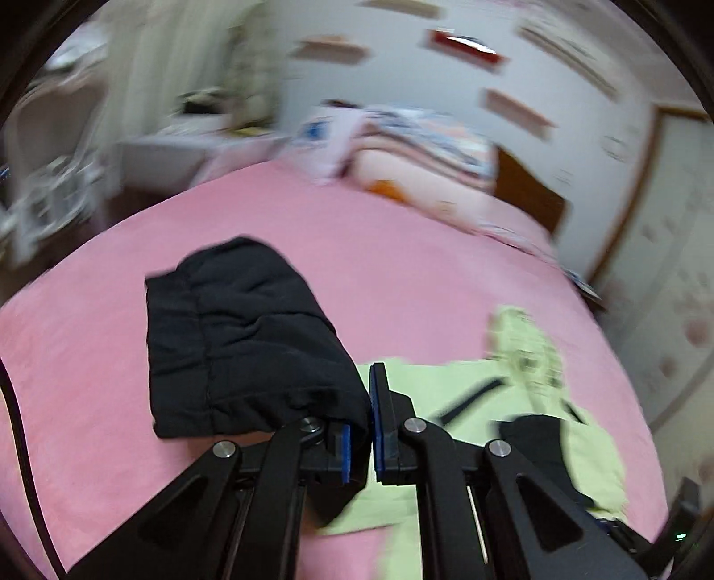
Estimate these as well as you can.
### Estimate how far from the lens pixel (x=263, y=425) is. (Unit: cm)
around 10.0 cm

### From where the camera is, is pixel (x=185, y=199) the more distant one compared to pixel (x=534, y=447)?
yep

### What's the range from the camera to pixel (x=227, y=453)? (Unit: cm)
around 6.0 cm

